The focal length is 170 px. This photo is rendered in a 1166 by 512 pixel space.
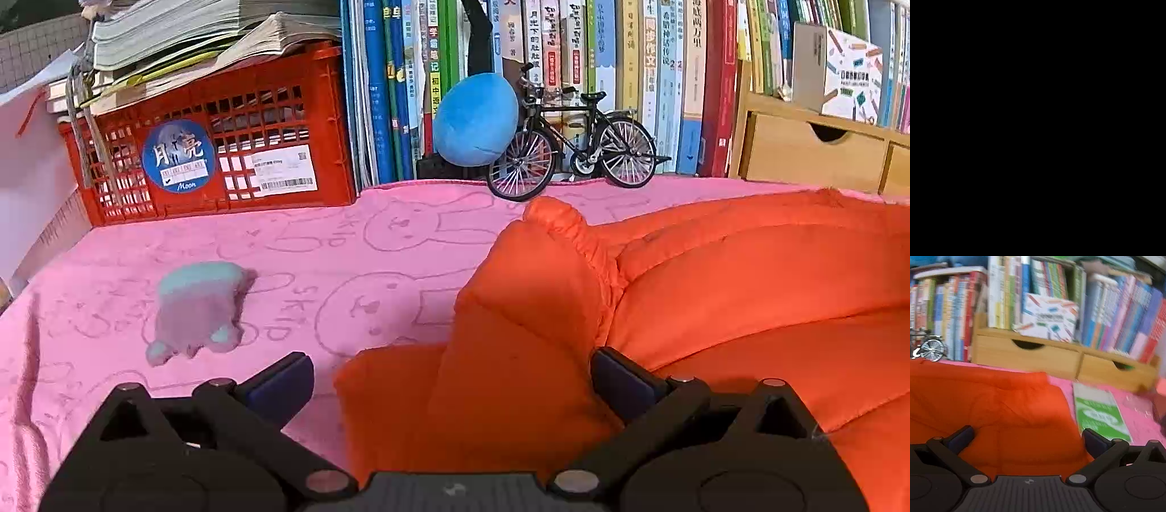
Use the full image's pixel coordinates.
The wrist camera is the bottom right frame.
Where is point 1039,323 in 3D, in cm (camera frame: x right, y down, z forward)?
(0.4, -12.7, 33.8)

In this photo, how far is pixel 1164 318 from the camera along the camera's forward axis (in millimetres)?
351

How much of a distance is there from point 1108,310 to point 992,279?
0.292 meters

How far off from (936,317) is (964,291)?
0.110 meters

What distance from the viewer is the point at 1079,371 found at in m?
0.377

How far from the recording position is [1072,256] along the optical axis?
0.356 meters

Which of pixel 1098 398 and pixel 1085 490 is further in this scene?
pixel 1098 398

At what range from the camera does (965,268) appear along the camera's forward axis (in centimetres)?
29.1

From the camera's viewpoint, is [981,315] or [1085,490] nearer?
[1085,490]

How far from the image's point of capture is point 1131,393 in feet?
1.284

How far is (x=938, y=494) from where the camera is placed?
39 millimetres

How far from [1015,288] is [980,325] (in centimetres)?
12.9

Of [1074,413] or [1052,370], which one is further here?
[1052,370]

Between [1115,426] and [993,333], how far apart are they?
0.993 ft

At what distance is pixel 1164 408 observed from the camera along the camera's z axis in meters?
0.274

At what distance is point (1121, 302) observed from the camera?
0.341 m

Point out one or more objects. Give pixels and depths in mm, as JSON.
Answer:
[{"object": "green booklet", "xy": [1099, 415], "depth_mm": 269}]

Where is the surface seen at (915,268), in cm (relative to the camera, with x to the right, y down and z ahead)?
(-30.9, -30.4, 26.5)
